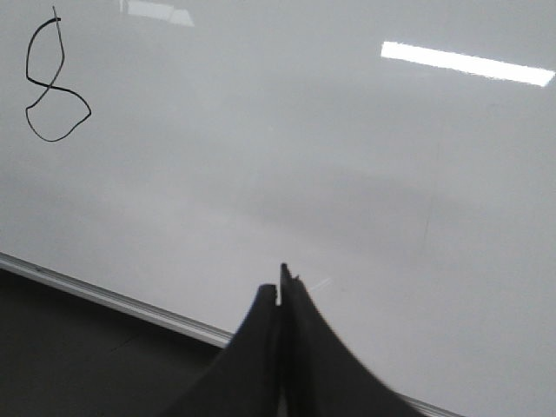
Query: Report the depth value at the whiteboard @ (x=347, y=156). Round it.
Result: Roughly 33 centimetres from the viewpoint.
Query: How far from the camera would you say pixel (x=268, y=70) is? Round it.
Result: It's roughly 33 centimetres from the lens.
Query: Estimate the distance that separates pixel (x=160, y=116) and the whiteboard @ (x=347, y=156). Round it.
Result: Somewhere around 16 centimetres.
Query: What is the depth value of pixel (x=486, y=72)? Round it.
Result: Somewhere near 29 centimetres.
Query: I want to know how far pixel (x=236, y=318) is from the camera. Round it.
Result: It's 40 centimetres away.
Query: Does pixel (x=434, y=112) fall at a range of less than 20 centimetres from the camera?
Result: no
